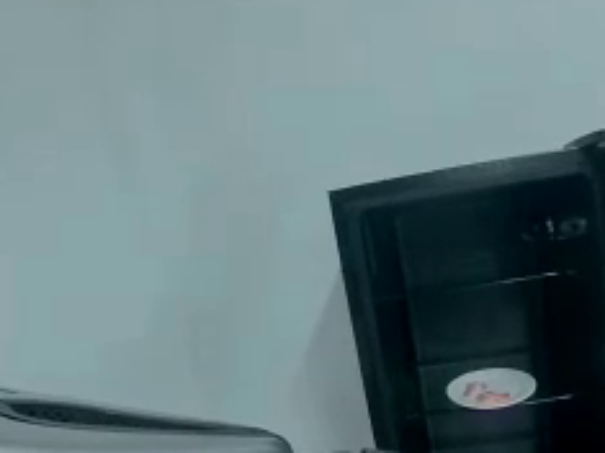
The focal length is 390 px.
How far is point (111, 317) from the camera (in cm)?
100.4
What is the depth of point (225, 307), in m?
0.977
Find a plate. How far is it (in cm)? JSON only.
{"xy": [495, 389], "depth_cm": 66.0}
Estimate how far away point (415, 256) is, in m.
0.845
